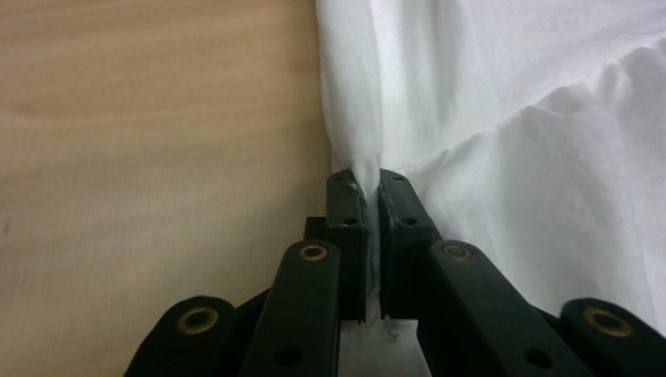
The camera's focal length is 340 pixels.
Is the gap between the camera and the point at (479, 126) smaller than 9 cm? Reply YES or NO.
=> NO
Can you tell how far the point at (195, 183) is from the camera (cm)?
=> About 11.1 cm from the camera.
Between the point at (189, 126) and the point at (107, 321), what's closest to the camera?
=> The point at (107, 321) is closest.
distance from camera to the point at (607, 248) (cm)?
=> It's about 10.4 cm away.
